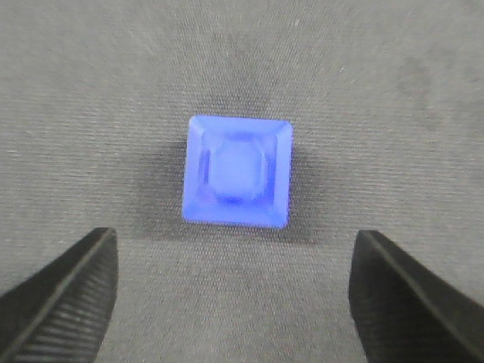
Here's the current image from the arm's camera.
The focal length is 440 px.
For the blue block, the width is 1.8 inches.
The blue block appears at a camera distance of 7.0 inches.
